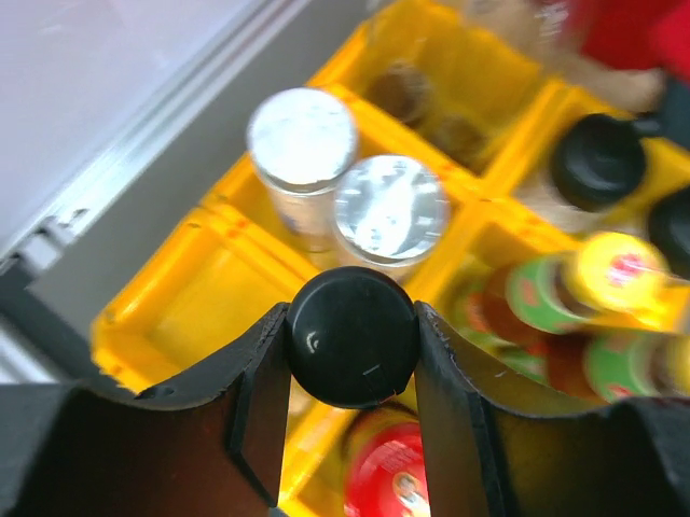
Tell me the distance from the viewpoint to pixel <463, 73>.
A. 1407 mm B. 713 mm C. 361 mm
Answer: C.
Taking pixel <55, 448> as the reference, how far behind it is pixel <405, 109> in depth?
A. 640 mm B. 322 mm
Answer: B.
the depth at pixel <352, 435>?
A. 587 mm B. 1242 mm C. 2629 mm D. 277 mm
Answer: D.
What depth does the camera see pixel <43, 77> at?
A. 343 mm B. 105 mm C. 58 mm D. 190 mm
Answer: A.
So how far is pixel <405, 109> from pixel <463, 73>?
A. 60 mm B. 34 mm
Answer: A.
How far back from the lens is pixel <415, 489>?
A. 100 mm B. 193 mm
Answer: B.
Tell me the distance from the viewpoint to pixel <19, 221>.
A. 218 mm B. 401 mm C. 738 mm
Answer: B.
